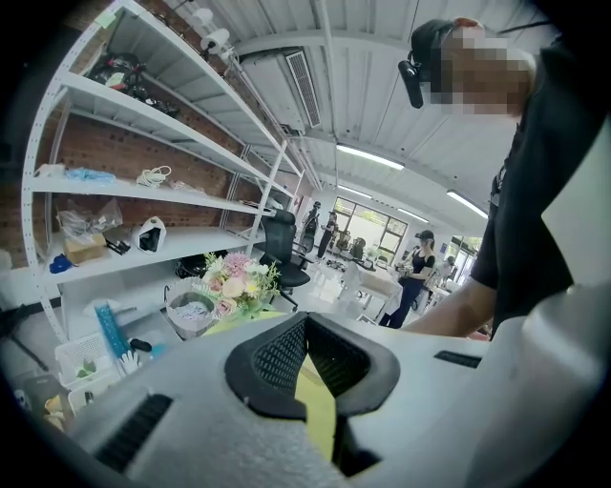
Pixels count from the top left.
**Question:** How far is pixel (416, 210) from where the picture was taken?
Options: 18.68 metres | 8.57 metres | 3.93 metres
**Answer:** 3.93 metres

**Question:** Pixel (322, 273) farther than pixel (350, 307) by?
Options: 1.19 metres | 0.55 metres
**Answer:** 1.19 metres

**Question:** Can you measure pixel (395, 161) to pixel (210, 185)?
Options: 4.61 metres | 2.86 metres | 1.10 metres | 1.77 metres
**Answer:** 2.86 metres

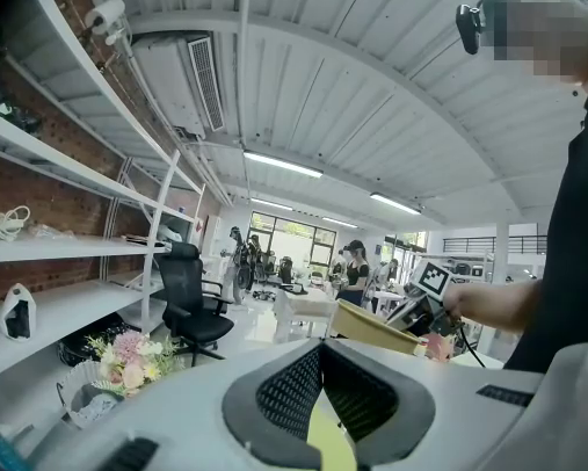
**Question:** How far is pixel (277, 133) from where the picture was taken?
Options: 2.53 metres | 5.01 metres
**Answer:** 2.53 metres

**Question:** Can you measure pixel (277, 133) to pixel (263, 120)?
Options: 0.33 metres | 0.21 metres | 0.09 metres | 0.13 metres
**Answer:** 0.33 metres

